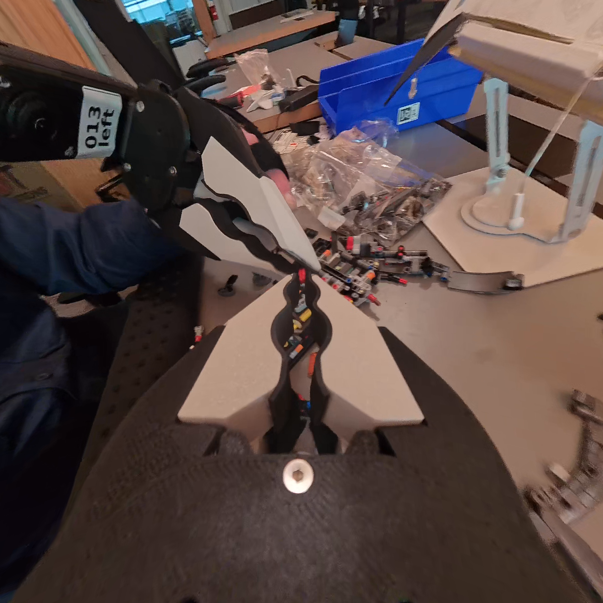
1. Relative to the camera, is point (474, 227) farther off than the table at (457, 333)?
yes
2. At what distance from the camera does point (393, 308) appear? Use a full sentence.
The camera is separated from point (393, 308) by 28.2 centimeters.
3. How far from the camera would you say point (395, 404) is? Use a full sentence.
The distance between the lens and point (395, 404) is 6.7 centimeters.
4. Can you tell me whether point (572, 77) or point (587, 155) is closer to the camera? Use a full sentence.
Of point (572, 77) and point (587, 155), the lower depth value goes to point (572, 77).
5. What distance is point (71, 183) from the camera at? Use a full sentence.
Point (71, 183) is at a depth of 62.8 centimeters.
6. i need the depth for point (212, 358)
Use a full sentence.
In camera coordinates, point (212, 358) has a depth of 8.1 centimeters.
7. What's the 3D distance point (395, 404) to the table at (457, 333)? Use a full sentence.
Between point (395, 404) and the table at (457, 333), the distance is 22.4 centimeters.
